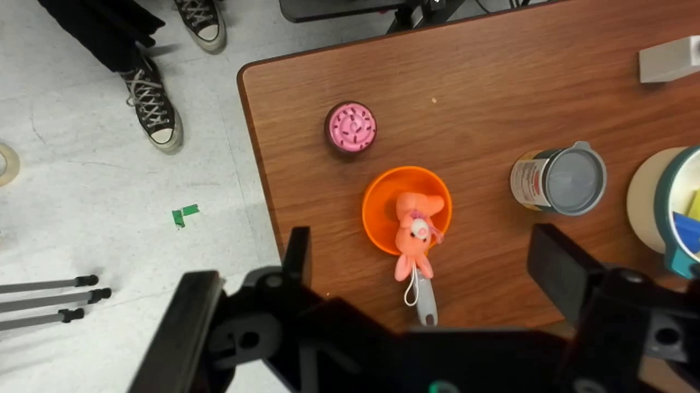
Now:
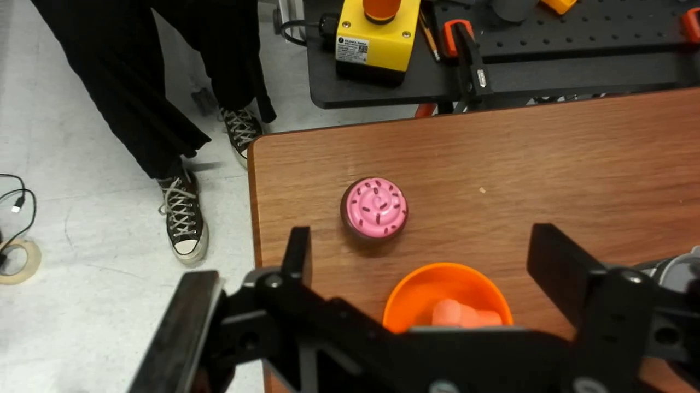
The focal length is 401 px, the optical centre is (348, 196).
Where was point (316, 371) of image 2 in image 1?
on the gripper
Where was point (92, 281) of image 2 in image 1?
[79, 176]
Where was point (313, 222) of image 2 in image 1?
[302, 139]
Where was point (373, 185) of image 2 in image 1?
[349, 112]
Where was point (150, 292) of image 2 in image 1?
[138, 180]
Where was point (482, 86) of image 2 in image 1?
[436, 1]
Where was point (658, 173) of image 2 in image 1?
[570, 74]
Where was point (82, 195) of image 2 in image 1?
[39, 91]
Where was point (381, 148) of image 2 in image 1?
[352, 69]
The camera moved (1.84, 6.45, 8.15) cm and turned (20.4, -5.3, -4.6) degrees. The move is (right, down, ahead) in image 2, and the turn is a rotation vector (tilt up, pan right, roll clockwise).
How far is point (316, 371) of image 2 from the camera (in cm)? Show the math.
In image 1: it moves with the camera, so can't triangulate
Depth ≈ 9.6 cm
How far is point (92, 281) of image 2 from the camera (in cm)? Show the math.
In image 1: (79, 176)
Lens distortion: small
Corrected for the turn = (79, 176) rotated by (-20.4, 5.3, 4.6) degrees = (118, 299)
Disparity in x = 118 − 92 = 26 px
Pixels from centre = 118 − 348 = -230 px
Depth = (focal length × move right − pixels from centre × move ahead) / disparity = (401 × 1.84 − (-230) × 8.15) / 26 = (737.84 − (-1874.5)) / 26 = 2612.34 / 26 = 100.5 cm
